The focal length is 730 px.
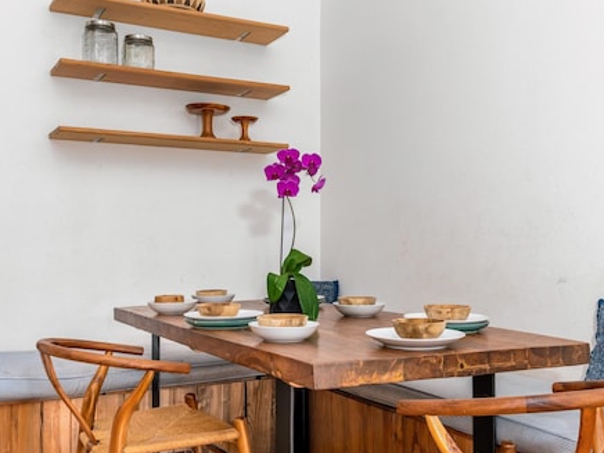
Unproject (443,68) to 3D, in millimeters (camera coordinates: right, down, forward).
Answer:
(657, -729, 3381)

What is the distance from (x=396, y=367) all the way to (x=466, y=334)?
0.44 meters

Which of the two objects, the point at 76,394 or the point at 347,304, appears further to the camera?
the point at 76,394

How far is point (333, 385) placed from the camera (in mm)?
1495

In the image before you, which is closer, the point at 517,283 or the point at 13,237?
the point at 517,283

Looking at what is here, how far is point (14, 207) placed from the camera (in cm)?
359

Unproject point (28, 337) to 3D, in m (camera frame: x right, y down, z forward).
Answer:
(-1.34, 0.54, 3.60)

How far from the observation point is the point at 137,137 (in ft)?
12.0

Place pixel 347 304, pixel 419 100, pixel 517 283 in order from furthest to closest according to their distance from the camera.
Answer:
pixel 419 100 > pixel 517 283 > pixel 347 304

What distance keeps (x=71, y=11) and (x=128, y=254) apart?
48.8 inches

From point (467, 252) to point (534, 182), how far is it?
485 millimetres

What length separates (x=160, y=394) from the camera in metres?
3.10

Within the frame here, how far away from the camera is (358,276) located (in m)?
4.03

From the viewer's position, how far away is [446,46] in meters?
3.37

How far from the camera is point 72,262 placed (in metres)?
3.72

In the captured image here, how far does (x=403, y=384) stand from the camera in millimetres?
2677

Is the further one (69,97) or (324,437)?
(69,97)

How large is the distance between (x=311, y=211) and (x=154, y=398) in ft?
5.68

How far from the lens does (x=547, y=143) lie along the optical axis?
2.80 metres

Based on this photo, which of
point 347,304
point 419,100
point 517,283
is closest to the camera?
point 347,304

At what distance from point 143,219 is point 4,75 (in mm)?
961

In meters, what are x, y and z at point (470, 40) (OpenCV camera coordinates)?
(0.74, -0.82, 3.22)

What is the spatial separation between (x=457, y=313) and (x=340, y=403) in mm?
1121
